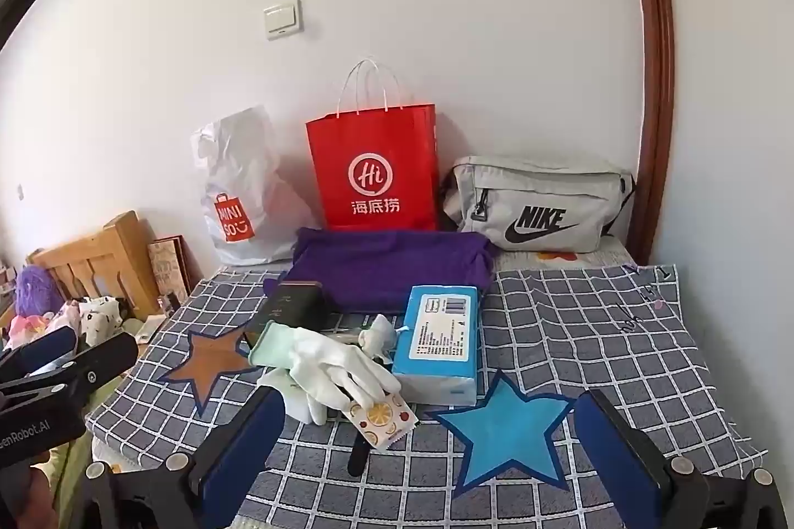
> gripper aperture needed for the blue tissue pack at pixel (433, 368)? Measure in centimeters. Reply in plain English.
The blue tissue pack at pixel (433, 368) has a width of 9.1 cm.
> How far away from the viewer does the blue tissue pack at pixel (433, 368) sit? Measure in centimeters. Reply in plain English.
The camera is separated from the blue tissue pack at pixel (433, 368) by 35.2 cm.
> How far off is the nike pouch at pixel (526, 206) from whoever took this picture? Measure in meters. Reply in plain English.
The camera sees the nike pouch at pixel (526, 206) at a depth of 0.601 m.
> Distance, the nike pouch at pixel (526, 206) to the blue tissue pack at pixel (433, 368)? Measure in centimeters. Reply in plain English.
The nike pouch at pixel (526, 206) and the blue tissue pack at pixel (433, 368) sit about 38.6 cm from each other.
